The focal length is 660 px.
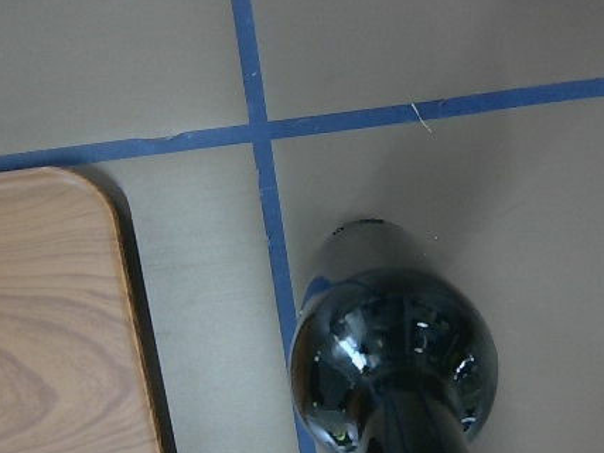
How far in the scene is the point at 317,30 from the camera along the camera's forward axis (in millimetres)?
355

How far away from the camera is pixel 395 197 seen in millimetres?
367

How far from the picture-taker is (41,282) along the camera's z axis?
0.38m

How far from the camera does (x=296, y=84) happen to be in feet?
1.18

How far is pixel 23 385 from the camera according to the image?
1.281 ft

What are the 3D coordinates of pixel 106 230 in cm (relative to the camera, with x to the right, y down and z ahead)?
(-10.7, 0.2, 37.4)

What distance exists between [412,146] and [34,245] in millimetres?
216

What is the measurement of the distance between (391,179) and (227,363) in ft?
0.47

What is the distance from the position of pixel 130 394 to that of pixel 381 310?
225 mm

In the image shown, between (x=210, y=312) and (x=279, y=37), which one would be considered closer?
(x=279, y=37)

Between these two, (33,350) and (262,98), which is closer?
(262,98)

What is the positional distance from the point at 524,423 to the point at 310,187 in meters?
0.19

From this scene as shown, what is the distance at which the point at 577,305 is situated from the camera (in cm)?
37.2

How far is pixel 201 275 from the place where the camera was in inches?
14.89

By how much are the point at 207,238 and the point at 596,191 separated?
22.2 cm

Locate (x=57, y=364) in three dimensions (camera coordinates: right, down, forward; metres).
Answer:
(-0.140, 0.079, 0.387)

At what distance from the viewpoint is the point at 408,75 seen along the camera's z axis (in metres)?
0.36

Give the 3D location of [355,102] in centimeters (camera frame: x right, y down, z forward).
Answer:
(3.0, -6.7, 36.0)

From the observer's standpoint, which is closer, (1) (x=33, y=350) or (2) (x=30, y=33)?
(2) (x=30, y=33)

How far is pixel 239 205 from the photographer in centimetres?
37.1

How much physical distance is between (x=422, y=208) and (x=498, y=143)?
0.182 feet
